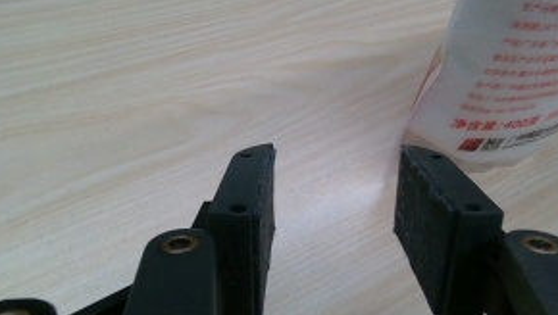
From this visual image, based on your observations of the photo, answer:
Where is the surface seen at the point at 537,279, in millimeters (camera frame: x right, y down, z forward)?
(41, 19, 62)

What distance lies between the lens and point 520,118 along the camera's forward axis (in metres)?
0.155

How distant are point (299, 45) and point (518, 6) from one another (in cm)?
13.4

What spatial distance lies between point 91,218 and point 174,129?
2.08 inches

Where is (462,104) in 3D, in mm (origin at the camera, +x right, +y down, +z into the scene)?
(67, -19, 148)

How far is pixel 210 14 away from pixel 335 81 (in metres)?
0.087

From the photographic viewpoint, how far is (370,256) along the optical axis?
0.520 feet

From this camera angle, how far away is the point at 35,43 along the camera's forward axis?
8.85 inches

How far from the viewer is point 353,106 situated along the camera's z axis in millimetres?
210

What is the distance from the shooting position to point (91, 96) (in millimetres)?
203

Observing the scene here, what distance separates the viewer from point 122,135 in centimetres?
19.0

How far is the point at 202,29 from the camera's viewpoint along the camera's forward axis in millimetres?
241

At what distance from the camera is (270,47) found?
235 mm

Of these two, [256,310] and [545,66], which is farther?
[545,66]

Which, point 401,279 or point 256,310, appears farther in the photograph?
point 401,279

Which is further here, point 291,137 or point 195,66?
point 195,66

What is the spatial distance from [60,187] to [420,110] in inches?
5.69
